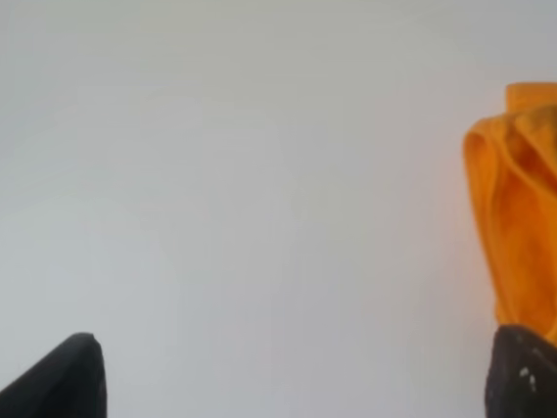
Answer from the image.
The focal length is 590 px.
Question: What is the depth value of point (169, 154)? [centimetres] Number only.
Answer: 46.2

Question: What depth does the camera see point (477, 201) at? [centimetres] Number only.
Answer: 40.7

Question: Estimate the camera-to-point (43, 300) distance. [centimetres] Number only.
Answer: 44.2

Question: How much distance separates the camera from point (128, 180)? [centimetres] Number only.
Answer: 45.9

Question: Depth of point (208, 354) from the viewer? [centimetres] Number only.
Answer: 42.6

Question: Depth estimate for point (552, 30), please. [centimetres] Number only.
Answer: 46.5

